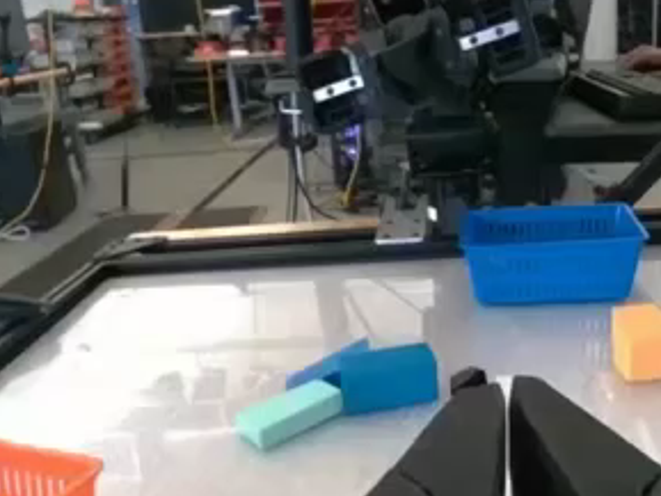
Measured from the camera, the spot at <472, 362> is 576 mm away.
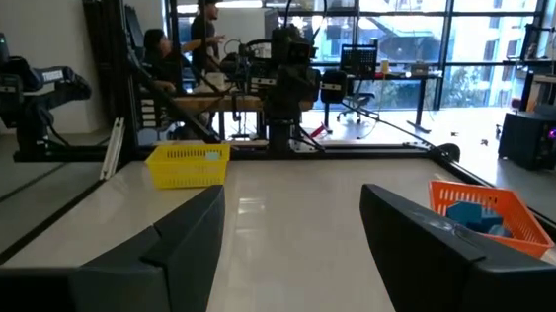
Measured from the camera, the spot at <241, 8> is 4052 mm away.
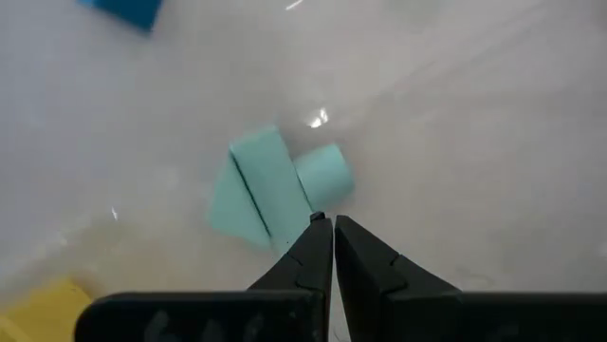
Measured from the camera, the spot at <492, 217> is 228 mm away.
